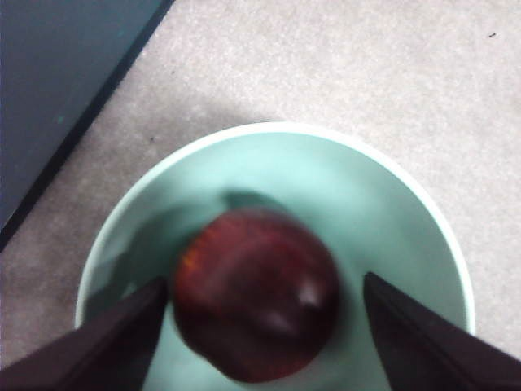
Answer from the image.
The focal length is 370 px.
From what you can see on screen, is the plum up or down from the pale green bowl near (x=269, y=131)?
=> down
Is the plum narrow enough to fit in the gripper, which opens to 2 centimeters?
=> No.
